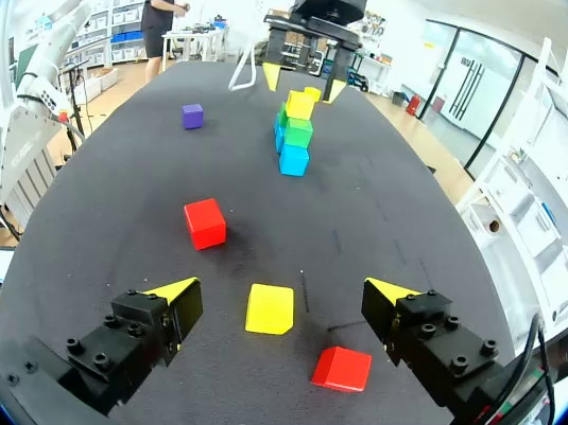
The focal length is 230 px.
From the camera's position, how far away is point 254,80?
0.513 meters

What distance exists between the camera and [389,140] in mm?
451

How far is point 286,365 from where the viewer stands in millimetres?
142

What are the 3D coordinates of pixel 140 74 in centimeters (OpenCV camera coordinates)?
(-226.3, -211.3, 246.9)

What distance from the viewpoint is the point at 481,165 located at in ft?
7.566

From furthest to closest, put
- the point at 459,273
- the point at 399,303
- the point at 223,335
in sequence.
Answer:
the point at 459,273, the point at 223,335, the point at 399,303

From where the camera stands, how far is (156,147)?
0.897 feet

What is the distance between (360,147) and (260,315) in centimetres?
35.1

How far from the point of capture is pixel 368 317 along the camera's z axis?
3.80 inches

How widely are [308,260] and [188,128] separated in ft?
0.890

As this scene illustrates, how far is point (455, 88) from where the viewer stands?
247.6 cm

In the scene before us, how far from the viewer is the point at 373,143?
41.6 cm

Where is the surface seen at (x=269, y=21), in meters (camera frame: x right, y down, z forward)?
(-0.021, -0.235, 0.202)

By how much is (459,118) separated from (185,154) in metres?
4.042

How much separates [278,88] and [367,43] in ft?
12.572

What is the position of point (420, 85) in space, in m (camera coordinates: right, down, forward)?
(2.561, -2.377, 3.131)

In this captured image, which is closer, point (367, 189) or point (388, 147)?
point (367, 189)

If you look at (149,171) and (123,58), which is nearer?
(149,171)

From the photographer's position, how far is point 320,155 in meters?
0.338

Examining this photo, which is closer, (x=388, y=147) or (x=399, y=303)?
(x=399, y=303)

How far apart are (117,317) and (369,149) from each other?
43.1 centimetres

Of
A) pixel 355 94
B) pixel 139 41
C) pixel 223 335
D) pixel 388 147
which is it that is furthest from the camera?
pixel 139 41

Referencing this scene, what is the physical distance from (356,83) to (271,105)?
3.859 meters
